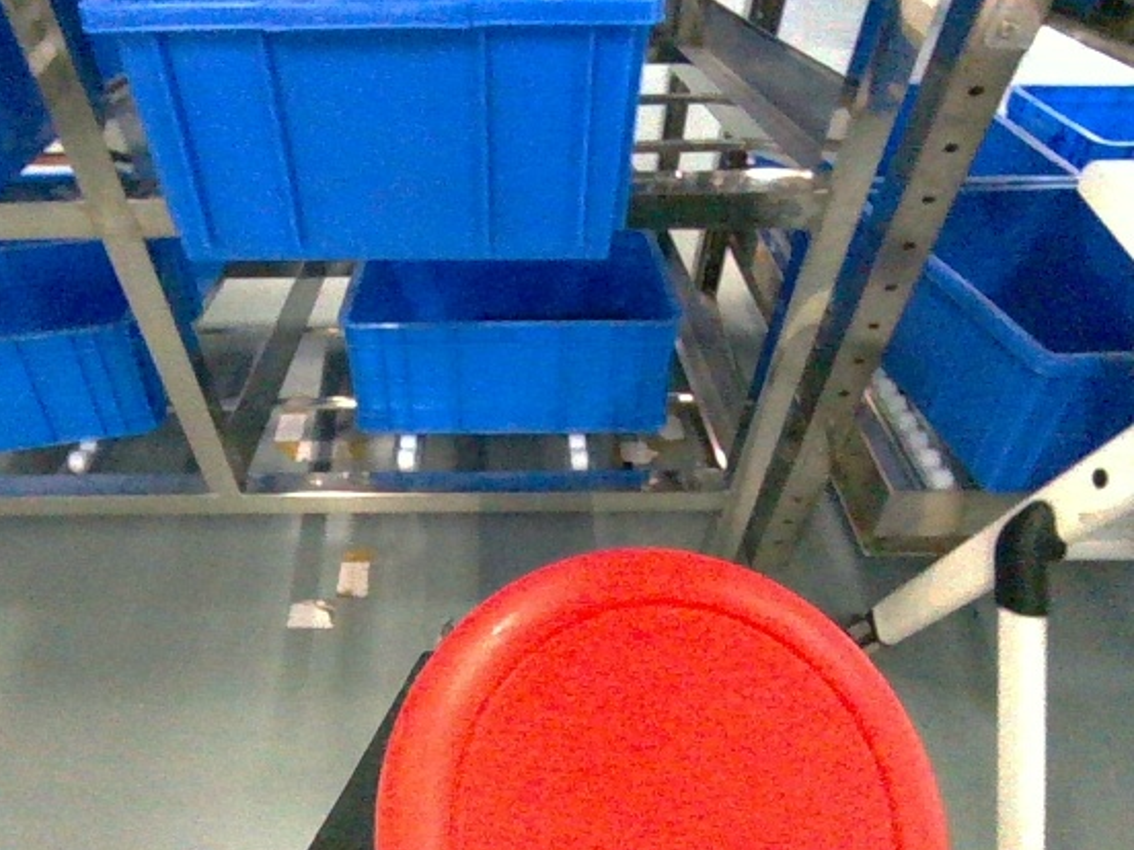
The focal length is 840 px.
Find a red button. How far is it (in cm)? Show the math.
Location: (662, 777)
Opposite edges: (385, 760), (927, 760)
Span in pixels = 927 - 385 = 542 px
Physical span ~ 4.1 cm
Depth = focal length * physical span / span in pixels = 840 * 4.1 / 542 = 6.4 cm
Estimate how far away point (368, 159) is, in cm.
55.7
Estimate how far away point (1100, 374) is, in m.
0.800
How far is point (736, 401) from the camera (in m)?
1.170
